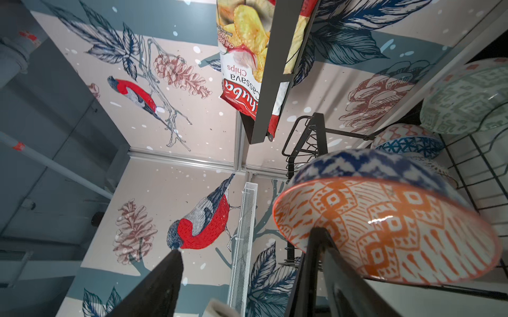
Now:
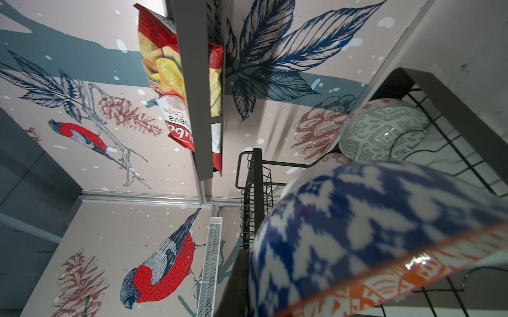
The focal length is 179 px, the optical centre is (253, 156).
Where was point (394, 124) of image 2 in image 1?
[494, 92]
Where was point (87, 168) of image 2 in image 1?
[136, 126]
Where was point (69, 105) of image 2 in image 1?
[128, 61]
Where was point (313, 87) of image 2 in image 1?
[383, 50]
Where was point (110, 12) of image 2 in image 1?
out of view
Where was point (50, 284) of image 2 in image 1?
[110, 223]
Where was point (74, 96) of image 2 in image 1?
[133, 52]
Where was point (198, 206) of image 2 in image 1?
[232, 172]
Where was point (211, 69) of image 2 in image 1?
[301, 16]
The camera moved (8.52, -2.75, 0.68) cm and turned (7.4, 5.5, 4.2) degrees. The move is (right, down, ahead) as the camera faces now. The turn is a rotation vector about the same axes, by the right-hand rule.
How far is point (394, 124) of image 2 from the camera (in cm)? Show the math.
Match in image 1: (494, 92)
Lens distortion: small
Corrected for the turn = (494, 92) rotated by (-7.4, -5.5, -4.2) degrees = (440, 108)
Disparity in x = 440 - 394 = 46 px
Pixels from centre = 440 - 253 = 187 px
Depth = (focal length * move right - pixels from centre * move ahead) / disparity = (179 * 8.52 - 187 * 0.68) / 46 = (1525.08 - 127.16) / 46 = 1397.92 / 46 = 30.4 cm
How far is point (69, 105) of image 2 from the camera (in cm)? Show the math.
Match in image 1: (128, 61)
Lens distortion: small, but non-square pixels can throw off triangulation
Depth by eye: about 48.8 cm
